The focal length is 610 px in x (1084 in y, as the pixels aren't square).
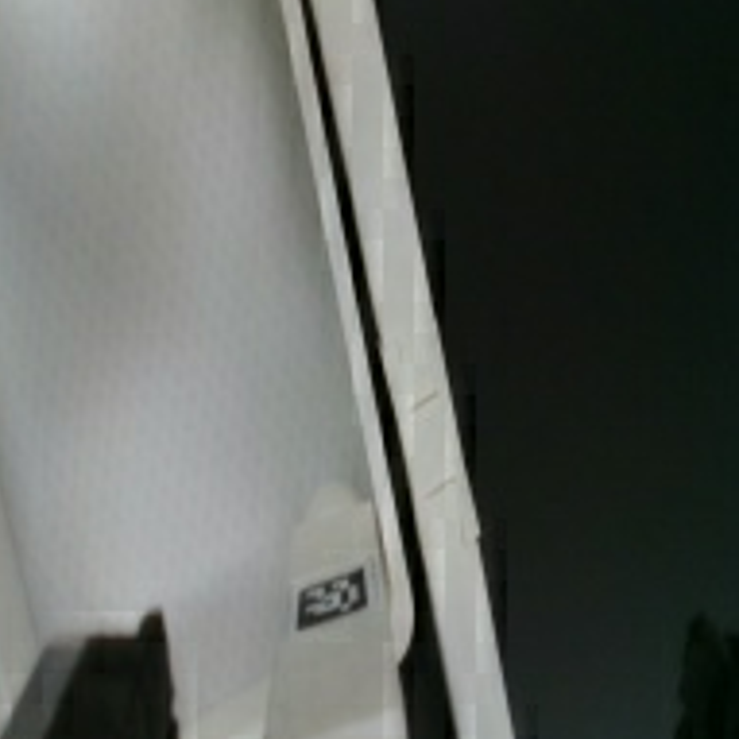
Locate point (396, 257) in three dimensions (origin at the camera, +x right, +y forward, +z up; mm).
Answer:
(10, 223, 23)

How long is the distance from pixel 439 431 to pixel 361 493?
0.139 ft

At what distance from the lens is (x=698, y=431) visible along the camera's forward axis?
0.874ft

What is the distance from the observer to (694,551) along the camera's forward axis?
0.27 meters

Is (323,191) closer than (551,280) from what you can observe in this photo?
Yes

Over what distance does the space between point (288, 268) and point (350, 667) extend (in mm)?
117

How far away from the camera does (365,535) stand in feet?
0.70

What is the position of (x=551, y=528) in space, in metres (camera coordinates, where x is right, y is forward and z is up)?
(0.079, 0.265, -0.039)

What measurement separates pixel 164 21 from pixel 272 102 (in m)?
0.04

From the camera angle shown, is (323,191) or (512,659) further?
(512,659)

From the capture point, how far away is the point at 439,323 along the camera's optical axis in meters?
0.26

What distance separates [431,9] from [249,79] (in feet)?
0.24

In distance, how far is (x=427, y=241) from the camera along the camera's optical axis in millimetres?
252

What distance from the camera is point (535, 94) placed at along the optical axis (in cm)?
25.1

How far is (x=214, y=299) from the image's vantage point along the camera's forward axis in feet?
0.81

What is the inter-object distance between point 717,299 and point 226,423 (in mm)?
212

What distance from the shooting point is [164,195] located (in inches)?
9.51

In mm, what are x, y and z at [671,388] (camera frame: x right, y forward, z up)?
(132, 264, -5)

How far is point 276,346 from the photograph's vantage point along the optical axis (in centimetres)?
24.9

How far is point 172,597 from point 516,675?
148mm
